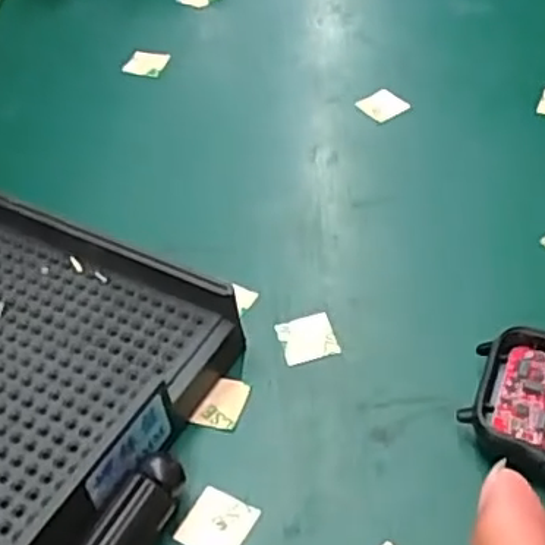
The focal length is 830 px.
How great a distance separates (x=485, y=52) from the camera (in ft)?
1.07

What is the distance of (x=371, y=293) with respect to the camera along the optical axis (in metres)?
0.24

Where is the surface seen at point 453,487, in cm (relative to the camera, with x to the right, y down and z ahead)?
(4.4, 5.2, 20.0)

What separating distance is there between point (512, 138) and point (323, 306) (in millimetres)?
104

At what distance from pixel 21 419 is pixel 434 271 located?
124 millimetres

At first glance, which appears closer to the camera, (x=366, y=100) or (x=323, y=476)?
(x=323, y=476)

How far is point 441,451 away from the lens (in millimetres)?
207

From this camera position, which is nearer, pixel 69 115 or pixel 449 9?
pixel 69 115

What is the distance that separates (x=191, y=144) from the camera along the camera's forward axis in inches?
11.72

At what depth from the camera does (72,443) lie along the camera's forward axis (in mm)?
201

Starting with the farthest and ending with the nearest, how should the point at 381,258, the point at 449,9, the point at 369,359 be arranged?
the point at 449,9 → the point at 381,258 → the point at 369,359

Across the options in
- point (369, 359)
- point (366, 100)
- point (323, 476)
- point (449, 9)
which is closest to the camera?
point (323, 476)

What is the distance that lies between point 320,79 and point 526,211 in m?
0.10

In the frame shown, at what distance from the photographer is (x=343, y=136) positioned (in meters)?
0.30

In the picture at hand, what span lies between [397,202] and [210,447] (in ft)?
0.34

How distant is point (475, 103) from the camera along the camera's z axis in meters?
0.31

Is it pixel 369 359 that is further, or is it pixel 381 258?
pixel 381 258

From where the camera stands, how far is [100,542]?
183mm

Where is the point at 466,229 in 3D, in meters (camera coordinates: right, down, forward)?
(0.062, -0.014, 0.260)

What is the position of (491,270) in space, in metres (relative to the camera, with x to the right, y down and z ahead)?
(0.067, -0.001, 0.249)

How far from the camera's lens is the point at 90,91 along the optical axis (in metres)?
0.33

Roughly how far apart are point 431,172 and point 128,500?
0.15 meters

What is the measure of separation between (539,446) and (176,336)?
9.6 cm
